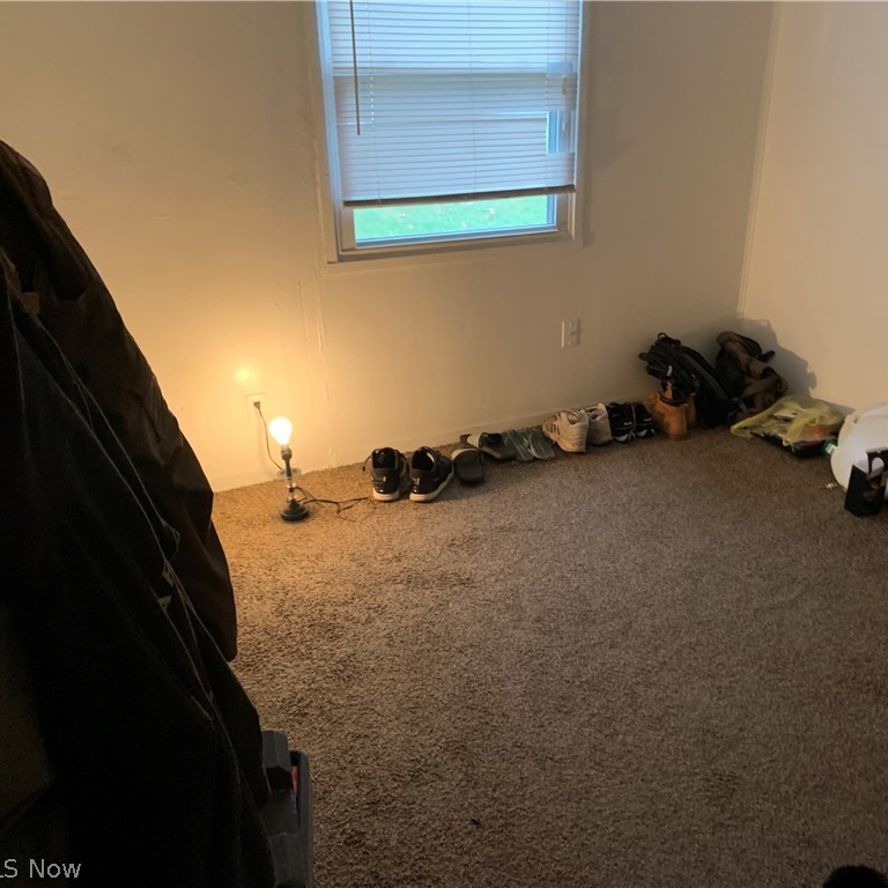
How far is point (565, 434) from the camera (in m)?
3.47
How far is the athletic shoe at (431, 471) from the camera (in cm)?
315.8
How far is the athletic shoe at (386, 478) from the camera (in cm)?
321.2
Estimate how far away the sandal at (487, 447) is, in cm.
347.2
